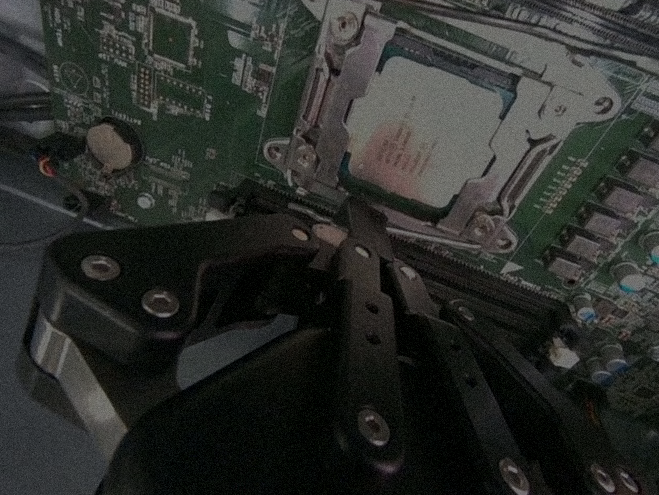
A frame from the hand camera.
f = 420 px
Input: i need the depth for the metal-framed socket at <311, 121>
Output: about 14 centimetres
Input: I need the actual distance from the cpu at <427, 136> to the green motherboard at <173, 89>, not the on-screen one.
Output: about 10 centimetres
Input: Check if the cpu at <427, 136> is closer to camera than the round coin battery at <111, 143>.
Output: yes
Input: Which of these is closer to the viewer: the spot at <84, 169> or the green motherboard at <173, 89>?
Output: the green motherboard at <173, 89>
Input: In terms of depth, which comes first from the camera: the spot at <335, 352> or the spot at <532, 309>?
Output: the spot at <335, 352>
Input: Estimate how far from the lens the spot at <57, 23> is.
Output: about 15 centimetres
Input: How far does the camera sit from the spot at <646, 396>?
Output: about 19 centimetres
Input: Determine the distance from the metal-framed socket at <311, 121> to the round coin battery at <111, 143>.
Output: about 9 centimetres
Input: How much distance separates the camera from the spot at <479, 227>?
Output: about 15 centimetres
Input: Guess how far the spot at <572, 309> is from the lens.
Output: about 17 centimetres
